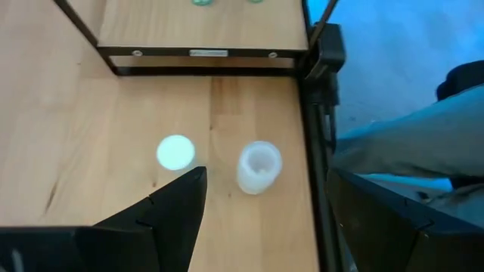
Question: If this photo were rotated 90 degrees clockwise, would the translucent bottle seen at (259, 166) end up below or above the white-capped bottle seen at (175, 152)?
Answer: below

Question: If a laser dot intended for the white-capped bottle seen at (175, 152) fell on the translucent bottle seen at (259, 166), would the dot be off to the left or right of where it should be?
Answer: right

